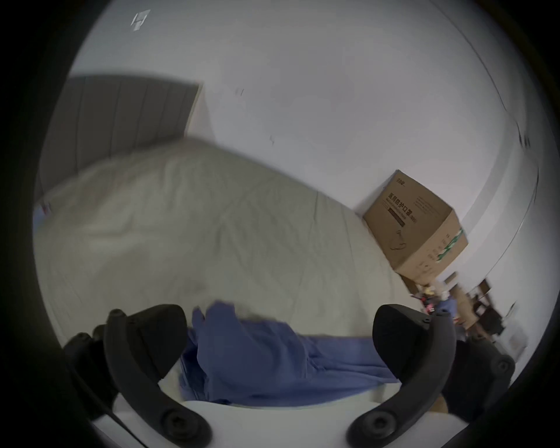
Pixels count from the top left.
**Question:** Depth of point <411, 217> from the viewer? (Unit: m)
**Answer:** 0.813 m

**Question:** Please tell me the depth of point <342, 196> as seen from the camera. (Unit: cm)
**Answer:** 120.3 cm

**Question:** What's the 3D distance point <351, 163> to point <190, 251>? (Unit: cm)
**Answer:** 111.7 cm

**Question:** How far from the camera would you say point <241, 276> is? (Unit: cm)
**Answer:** 34.0 cm

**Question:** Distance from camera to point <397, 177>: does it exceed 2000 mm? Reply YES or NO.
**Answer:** NO

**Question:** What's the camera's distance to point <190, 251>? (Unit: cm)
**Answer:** 31.8 cm

